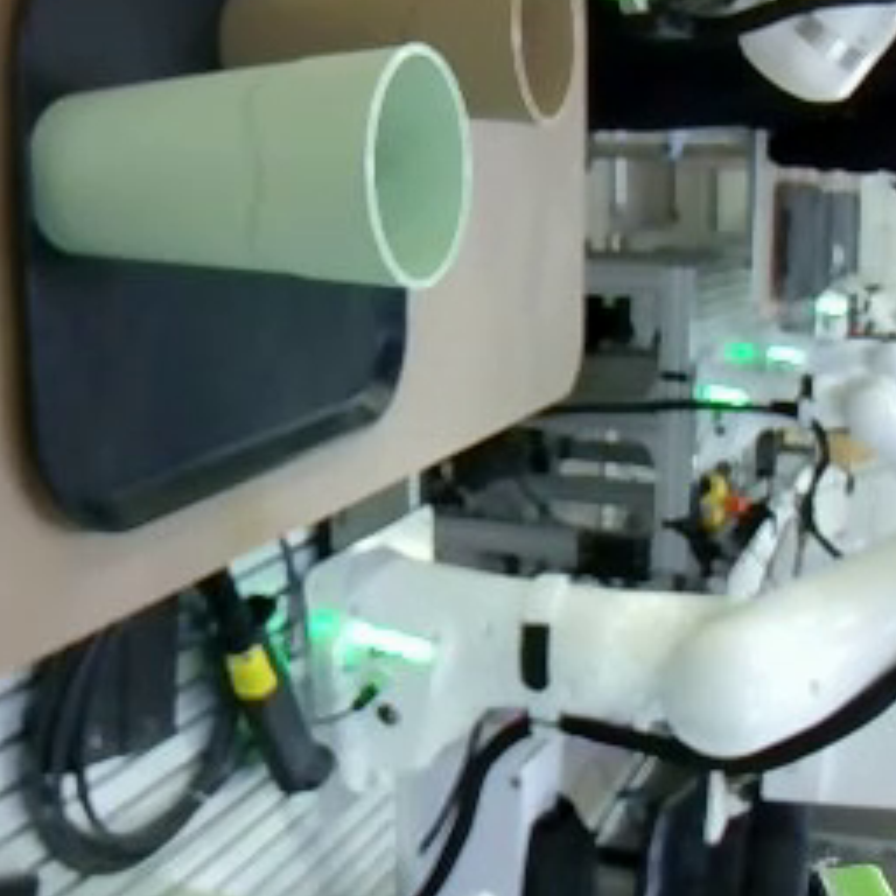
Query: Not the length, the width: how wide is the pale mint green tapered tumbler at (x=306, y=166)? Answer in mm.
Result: Probably around 72 millimetres.
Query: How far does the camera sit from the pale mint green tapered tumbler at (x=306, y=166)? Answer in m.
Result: It's roughly 0.417 metres from the lens.
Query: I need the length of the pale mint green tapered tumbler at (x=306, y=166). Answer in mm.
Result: close to 172 millimetres
